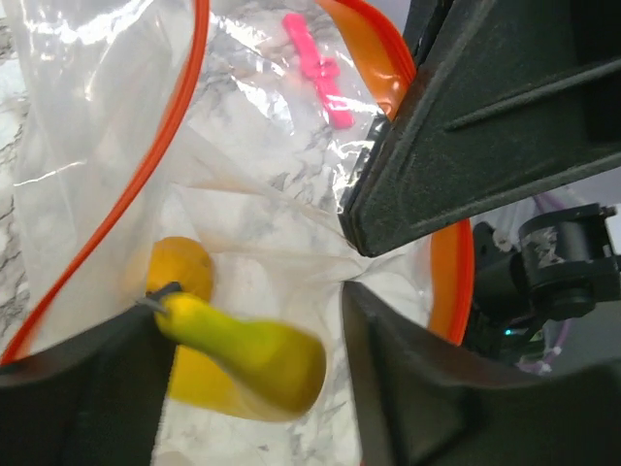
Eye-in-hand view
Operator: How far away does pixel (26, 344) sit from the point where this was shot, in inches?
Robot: About 10.2in.
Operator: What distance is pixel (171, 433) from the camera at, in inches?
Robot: 11.1in or so.
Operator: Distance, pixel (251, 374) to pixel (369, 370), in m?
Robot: About 0.038m apart.
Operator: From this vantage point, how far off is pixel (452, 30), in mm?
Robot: 102mm, roughly.
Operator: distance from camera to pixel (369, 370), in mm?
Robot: 103mm from the camera.
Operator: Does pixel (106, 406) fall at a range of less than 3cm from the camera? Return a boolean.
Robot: False
